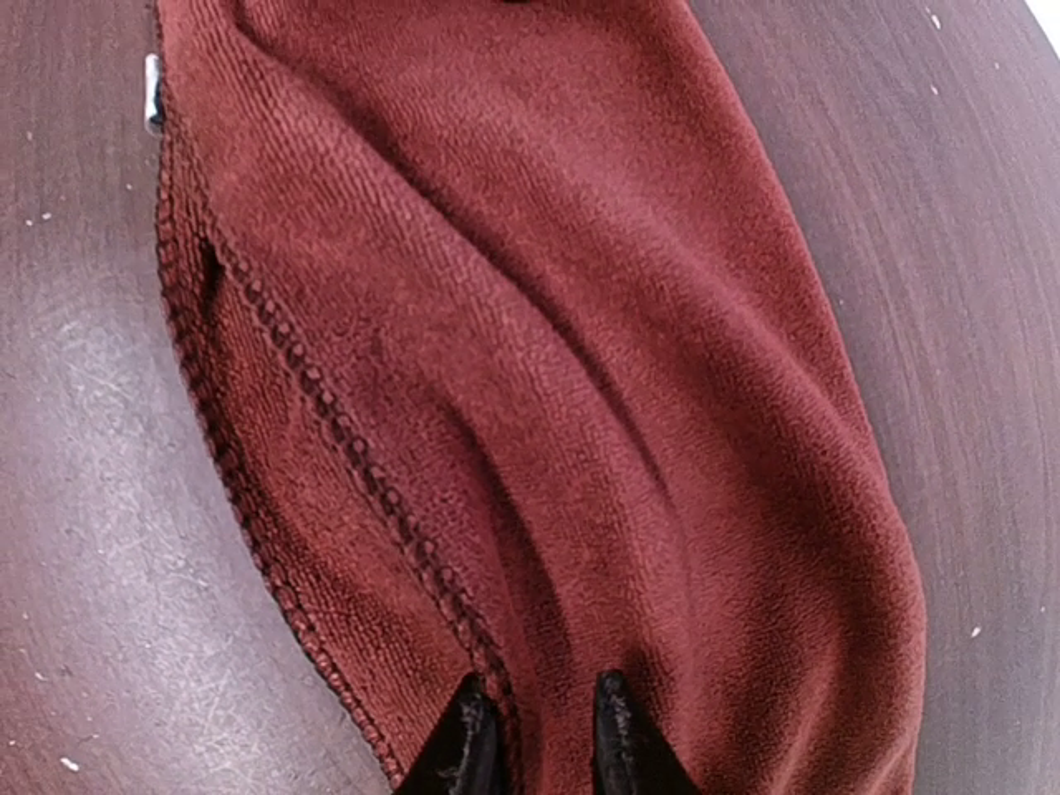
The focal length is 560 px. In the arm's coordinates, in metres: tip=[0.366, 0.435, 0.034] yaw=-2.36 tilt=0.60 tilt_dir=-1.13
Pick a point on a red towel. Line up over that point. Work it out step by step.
Red towel: pixel (514, 356)
Where the gripper would land: (543, 689)
Error right in the picture ≈ -0.006 m
Error up in the picture ≈ 0.061 m
Picture right, in the arm's axes = (cos(yaw), sin(yaw)) = (cos(-2.36), sin(-2.36)) = (-0.710, -0.704)
Picture up, in the arm's axes = (-sin(yaw), cos(yaw)) = (0.704, -0.710)
Move = error right × picture right + error up × picture up = -0.006 × (-0.710, -0.704) + 0.061 × (0.704, -0.710) = (0.047, -0.039) m
New position = tip + move = (0.366, 0.435) + (0.047, -0.039) = (0.413, 0.396) m
Length of the move = √(0.047² + (-0.039)²) = 0.061 m
Lined up before the move (within 0.02 m)? 0.061 ≥ 0.02, so no
